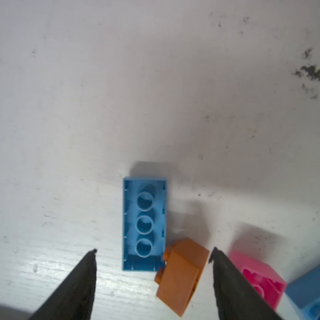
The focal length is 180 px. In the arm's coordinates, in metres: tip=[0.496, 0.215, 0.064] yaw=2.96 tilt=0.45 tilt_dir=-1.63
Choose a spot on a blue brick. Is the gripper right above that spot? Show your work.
Blue brick: at (143, 221)
Going straight down, the gripper lands at: (156, 229)
Error right in the picture ≈ -0.009 m
Error up in the picture ≈ 0.005 m
Picture right, in the arm's axes = (cos(yaw), sin(yaw)) = (cos(2.96), sin(2.96)) = (-0.984, 0.181)
Picture up, in the arm's axes = (-sin(yaw), cos(yaw)) = (-0.181, -0.984)
Move = error right * picture right + error up * picture up = -0.009 * (-0.984, 0.181) + 0.005 * (-0.181, -0.984) = (0.008, -0.007) m
Target = tip + move = (0.496, 0.215) + (0.008, -0.007) = (0.504, 0.208) m
Distance to move = sqrt(0.008^2 + (-0.007)^2) = 0.011 m
Lined up (within 0.02 m)? 0.011 < 0.02, so yes
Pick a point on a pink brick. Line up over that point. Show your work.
Pink brick: at (258, 276)
Going straight down, the gripper lands at: (156, 229)
Error right in the picture ≈ 0.070 m
Error up in the picture ≈ -0.028 m
Picture right, in the arm's axes = (cos(yaw), sin(yaw)) = (cos(2.96), sin(2.96)) = (-0.984, 0.181)
Picture up, in the arm's axes = (-sin(yaw), cos(yaw)) = (-0.181, -0.984)
Move = error right * picture right + error up * picture up = 0.070 * (-0.984, 0.181) + (-0.028) * (-0.181, -0.984) = (-0.064, 0.040) m
Target = tip + move = (0.496, 0.215) + (-0.064, 0.040) = (0.432, 0.255) m
Distance to move = sqrt((-0.064)^2 + 0.040^2) = 0.075 m
Lined up before the move (within 0.02 m)? 0.075 >= 0.02, so no
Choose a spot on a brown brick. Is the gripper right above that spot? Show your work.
Brown brick: at (183, 274)
Going straight down, the gripper lands at: (156, 229)
Error right in the picture ≈ 0.018 m
Error up in the picture ≈ -0.020 m
Picture right, in the arm's axes = (cos(yaw), sin(yaw)) = (cos(2.96), sin(2.96)) = (-0.984, 0.181)
Picture up, in the arm's axes = (-sin(yaw), cos(yaw)) = (-0.181, -0.984)
Move = error right * picture right + error up * picture up = 0.018 * (-0.984, 0.181) + (-0.020) * (-0.181, -0.984) = (-0.014, 0.023) m
Target = tip + move = (0.496, 0.215) + (-0.014, 0.023) = (0.482, 0.238) m
Distance to move = sqrt((-0.014)^2 + 0.023^2) = 0.027 m
Lined up (within 0.02 m)? 0.027 >= 0.02, so no
